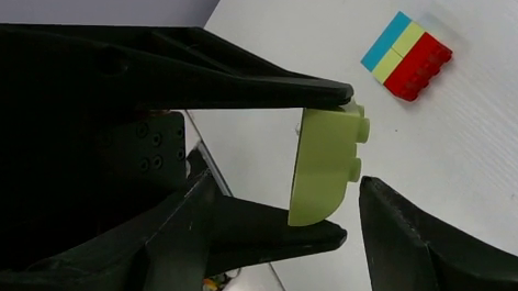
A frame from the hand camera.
Which half of the picture would contain the red lego at (423,62), right or left, after a flip that keeps the left and right edges where they are?

right

Is the red lego at (423,62) less or more of a hazard to an arm working on the right side of the view than to one on the left?

more

